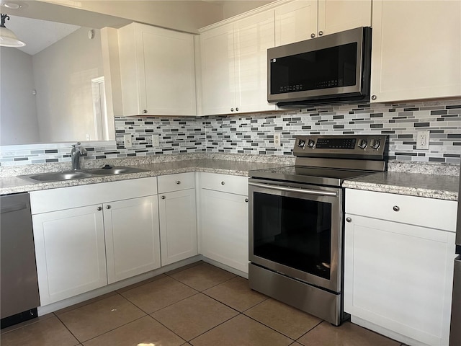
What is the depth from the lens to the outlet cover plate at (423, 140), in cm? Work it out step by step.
Opposite edges: (422, 131), (422, 149)
Physical size across the line of sight ≈ 11.6 cm
Size in the image = 149 - 131 = 18 px
Focal length ≈ 330 px
Depth = focal length * physical size / size in the image = 330 * 11.6 / 18 = 212.7 cm
